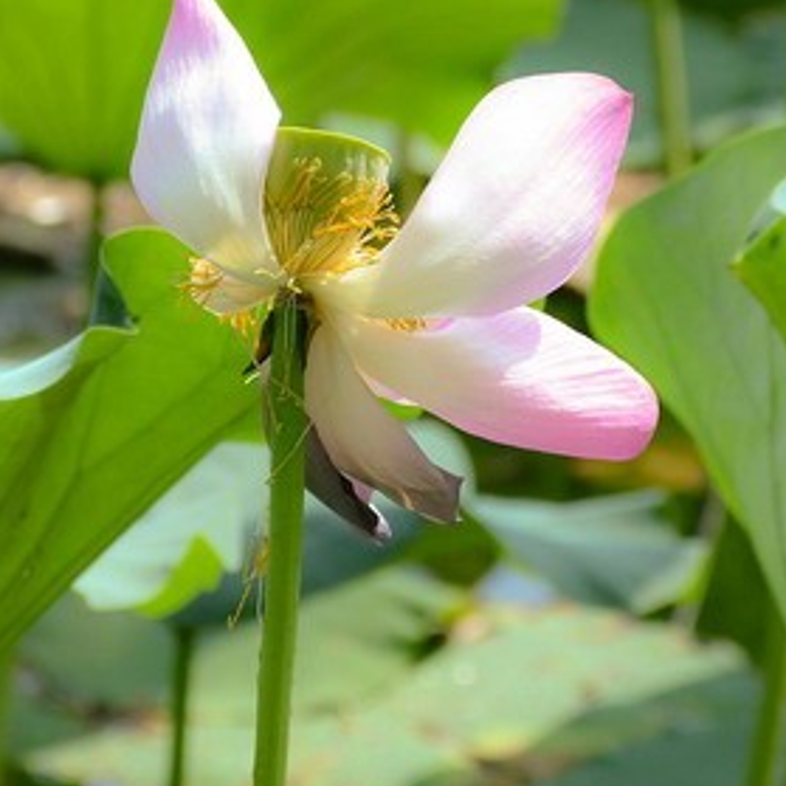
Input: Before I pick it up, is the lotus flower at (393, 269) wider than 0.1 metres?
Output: Yes
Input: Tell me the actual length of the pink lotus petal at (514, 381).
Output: 0.10 metres
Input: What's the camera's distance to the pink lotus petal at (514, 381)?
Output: 1.36 metres
